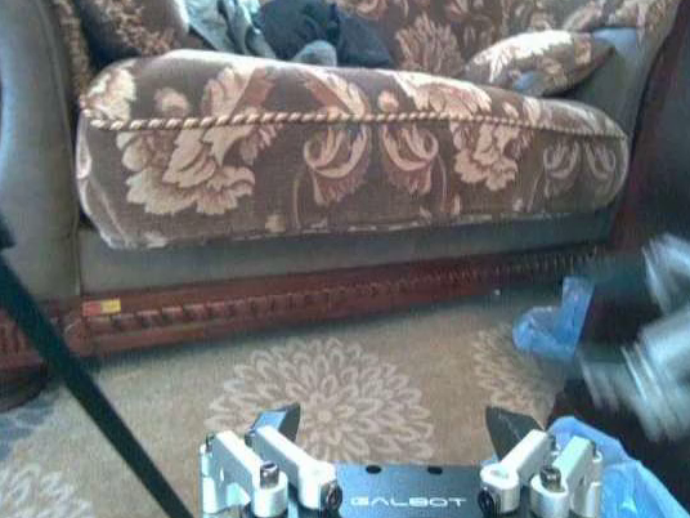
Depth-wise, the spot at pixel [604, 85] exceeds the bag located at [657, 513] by 83.3cm.
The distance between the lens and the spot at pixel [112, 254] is 74.4cm.
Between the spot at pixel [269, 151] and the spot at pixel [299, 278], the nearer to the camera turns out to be the spot at pixel [269, 151].
